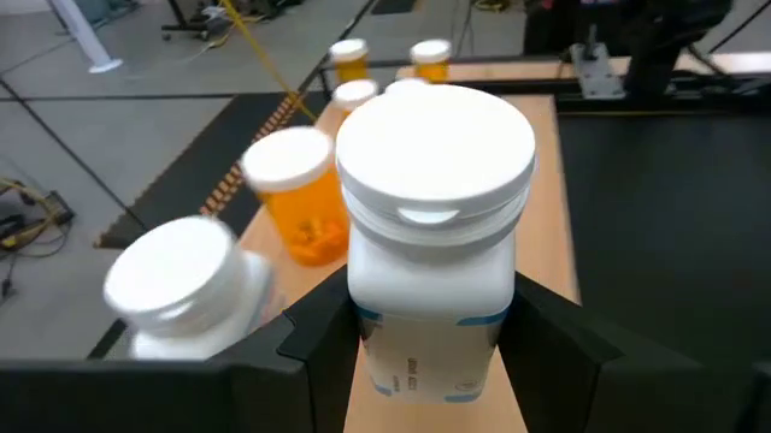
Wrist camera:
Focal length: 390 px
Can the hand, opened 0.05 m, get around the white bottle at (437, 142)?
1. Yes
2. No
1
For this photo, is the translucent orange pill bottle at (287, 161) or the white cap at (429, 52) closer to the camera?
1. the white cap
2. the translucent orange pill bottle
2
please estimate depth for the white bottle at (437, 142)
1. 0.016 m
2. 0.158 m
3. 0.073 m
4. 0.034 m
3
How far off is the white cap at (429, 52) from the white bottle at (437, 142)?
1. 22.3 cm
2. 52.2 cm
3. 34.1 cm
1
